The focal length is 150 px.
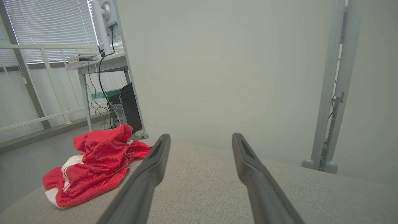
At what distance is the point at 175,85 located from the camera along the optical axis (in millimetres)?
802

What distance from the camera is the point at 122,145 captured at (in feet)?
1.336

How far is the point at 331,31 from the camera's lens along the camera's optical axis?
0.448 metres

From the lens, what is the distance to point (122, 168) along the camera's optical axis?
38.5 centimetres

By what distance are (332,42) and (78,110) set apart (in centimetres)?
243.9

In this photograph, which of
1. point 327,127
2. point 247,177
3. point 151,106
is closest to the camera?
point 247,177

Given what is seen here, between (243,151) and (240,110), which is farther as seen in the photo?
(240,110)

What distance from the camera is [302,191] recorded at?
28.6 cm

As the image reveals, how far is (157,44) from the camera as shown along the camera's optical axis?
784mm

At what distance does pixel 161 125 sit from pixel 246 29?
67.9 centimetres

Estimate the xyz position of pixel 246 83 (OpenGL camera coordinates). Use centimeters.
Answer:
(19.5, 10.9, -61.9)

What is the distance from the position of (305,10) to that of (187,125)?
66.9 centimetres

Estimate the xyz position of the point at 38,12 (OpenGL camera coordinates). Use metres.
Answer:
(-1.642, 1.019, -1.478)

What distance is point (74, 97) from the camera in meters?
1.885

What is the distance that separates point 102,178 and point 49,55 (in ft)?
6.558

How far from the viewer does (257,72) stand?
58.6 centimetres

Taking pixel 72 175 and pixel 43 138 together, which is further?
pixel 43 138
